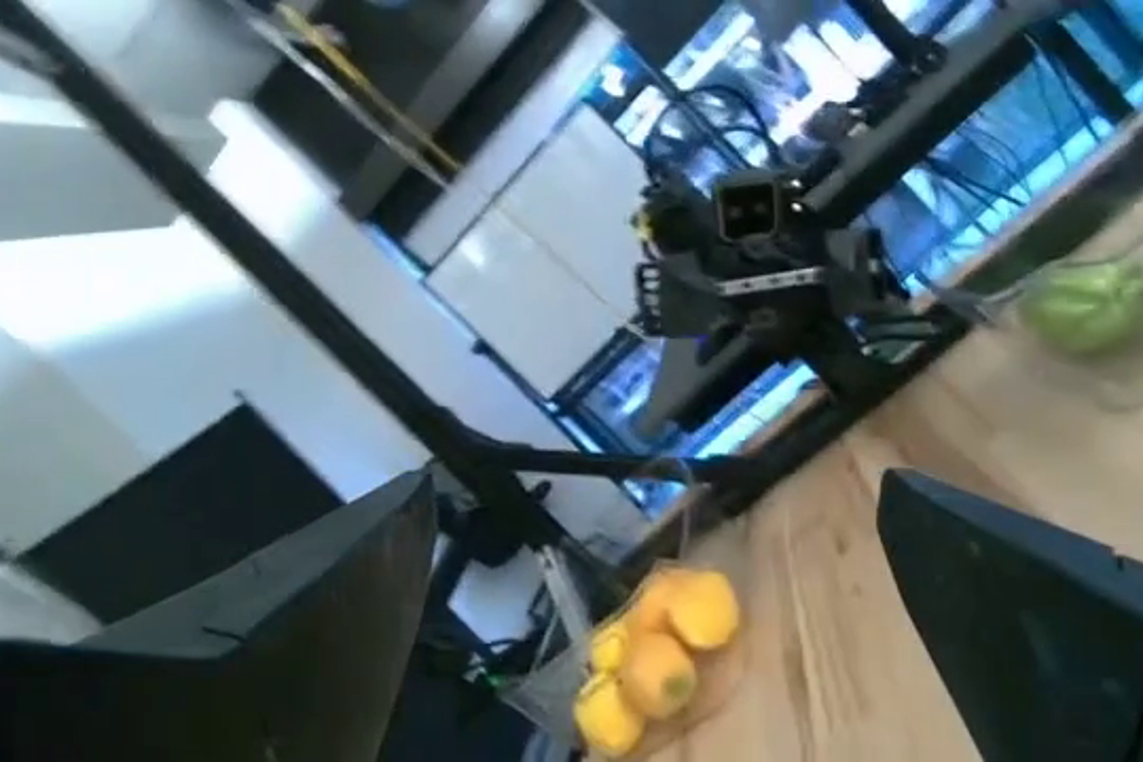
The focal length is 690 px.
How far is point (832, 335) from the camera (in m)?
0.655
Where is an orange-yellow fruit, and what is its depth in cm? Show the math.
Location: (657, 669)
Edge pixels: (630, 702), (684, 648)
Size in pixels = √((684 - 630)² + (702 - 648)²) = 76 px
True size ≈ 5.5 cm
Distance from the camera = focal length · true size / size in pixels = 690 · 5.5 / 76 = 49.9 cm
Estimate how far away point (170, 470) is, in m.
2.191
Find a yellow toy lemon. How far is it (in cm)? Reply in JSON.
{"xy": [608, 720], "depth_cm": 51.2}
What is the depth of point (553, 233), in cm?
336.1
